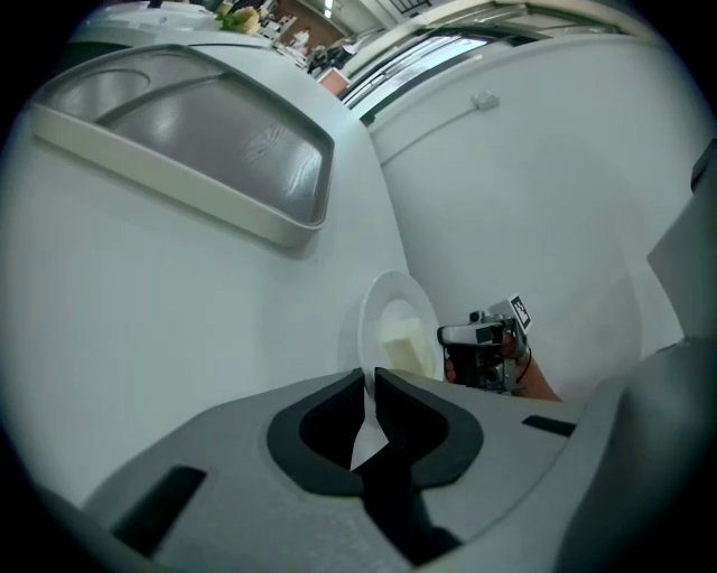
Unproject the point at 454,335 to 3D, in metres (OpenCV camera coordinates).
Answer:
(0.124, 0.066, 0.205)

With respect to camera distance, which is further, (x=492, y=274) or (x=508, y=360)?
(x=492, y=274)

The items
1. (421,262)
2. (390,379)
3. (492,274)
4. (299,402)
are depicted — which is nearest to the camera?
(299,402)

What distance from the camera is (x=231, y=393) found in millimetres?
97

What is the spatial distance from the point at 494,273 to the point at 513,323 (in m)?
0.222

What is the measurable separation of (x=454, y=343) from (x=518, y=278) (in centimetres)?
31.5

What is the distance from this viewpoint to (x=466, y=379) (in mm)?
217

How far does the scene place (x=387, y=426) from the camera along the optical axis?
8.7cm

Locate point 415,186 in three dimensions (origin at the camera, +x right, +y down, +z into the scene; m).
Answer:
(0.196, -0.365, 0.549)

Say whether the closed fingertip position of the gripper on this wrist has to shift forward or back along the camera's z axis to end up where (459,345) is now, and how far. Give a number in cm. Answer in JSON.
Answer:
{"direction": "forward", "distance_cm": 9.4}

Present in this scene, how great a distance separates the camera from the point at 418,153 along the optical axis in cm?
54.9

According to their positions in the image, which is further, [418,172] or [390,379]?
[418,172]

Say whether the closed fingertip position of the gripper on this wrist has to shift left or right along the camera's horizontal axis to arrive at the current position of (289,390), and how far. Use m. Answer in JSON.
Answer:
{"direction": "left", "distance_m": 0.044}

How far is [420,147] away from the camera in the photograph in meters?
0.545

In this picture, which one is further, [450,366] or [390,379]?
[450,366]

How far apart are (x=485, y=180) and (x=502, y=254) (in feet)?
0.792

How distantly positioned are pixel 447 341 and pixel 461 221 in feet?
1.318

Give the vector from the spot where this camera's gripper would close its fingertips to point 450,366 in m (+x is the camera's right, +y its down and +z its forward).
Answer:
(0.129, 0.070, 0.117)

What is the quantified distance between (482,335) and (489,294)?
24.1 centimetres

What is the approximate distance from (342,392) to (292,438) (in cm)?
3.8

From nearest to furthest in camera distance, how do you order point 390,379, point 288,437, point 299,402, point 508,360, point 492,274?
1. point 288,437
2. point 299,402
3. point 390,379
4. point 508,360
5. point 492,274

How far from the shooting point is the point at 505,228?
0.362 m

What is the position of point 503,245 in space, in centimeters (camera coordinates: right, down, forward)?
(37.6, -10.7, 36.4)

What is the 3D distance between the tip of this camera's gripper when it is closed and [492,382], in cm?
24.0

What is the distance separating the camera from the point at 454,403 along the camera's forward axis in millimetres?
60

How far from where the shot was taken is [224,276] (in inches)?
4.71

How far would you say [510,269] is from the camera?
35.0 centimetres
